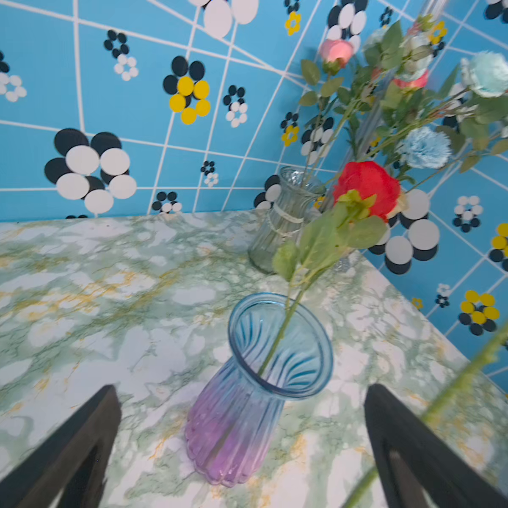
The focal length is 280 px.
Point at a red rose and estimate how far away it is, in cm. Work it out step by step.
Location: (366, 187)
Opposite edges: (339, 177), (398, 199)
Size in the image = sqrt((398 - 339)**2 + (199 - 177)**2) = 63 px
True size ~ 7.3 cm
Depth = focal length * true size / size in the image = 280 * 7.3 / 63 = 32.4 cm
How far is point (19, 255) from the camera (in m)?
0.493
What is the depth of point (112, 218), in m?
0.636
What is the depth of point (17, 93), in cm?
43.7
